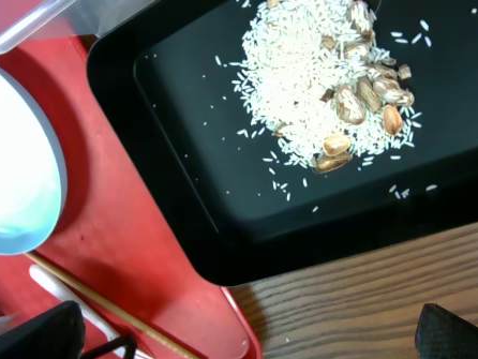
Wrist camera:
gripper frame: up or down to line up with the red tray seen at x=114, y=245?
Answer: You'd move down.
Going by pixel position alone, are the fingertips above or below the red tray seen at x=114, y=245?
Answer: The fingertips appear below the red tray seen at x=114, y=245 in the frame.
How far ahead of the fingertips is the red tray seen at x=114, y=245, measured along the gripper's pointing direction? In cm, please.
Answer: 19.5 cm.
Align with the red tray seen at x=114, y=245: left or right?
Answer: Left, judging by the image.
